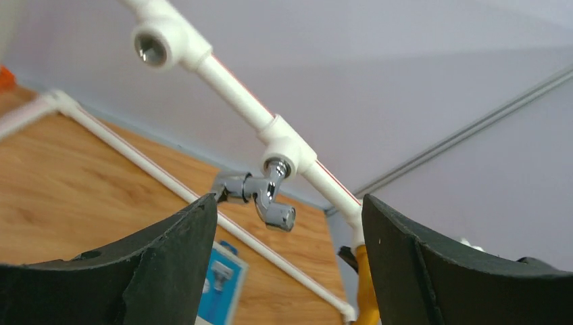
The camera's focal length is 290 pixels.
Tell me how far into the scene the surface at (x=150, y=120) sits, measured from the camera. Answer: ~674 mm.
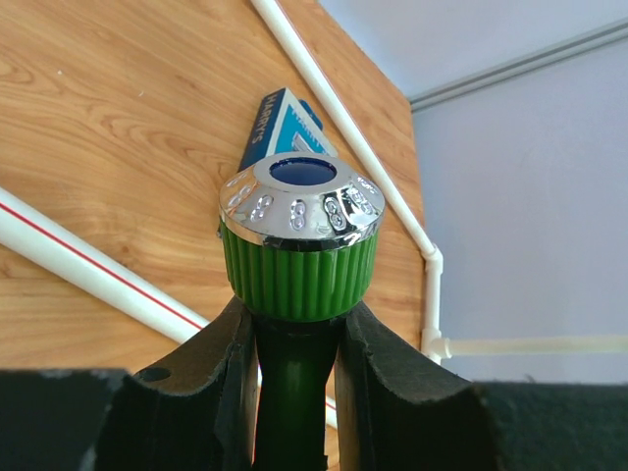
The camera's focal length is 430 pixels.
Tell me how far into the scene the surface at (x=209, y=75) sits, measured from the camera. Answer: ~411 mm.
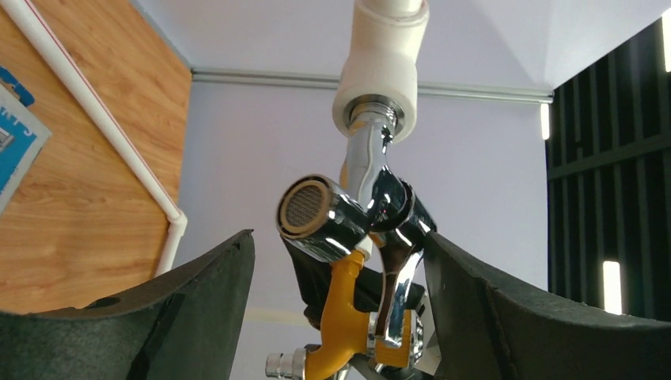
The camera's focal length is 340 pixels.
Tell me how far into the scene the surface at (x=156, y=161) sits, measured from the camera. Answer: ~692 mm.
